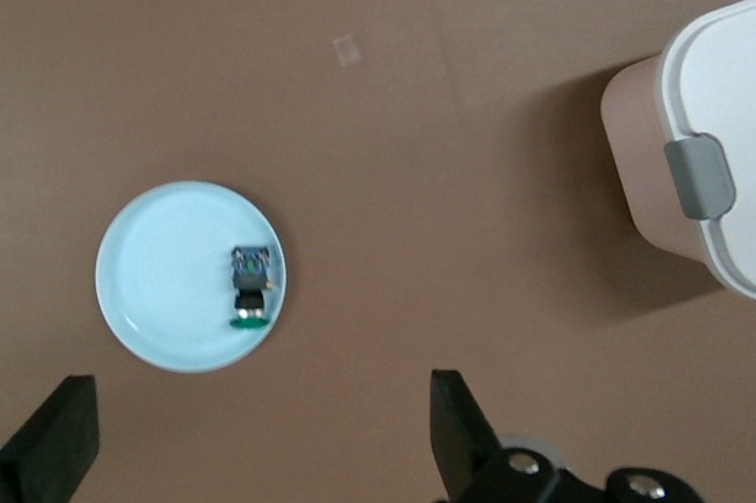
* **end effector to the plate seen at x=160, y=279 axial:** 39.5 cm
* **jaw tips to the toy figurine seen at x=253, y=288 forward along the gripper's pointing direction:** 37.0 cm
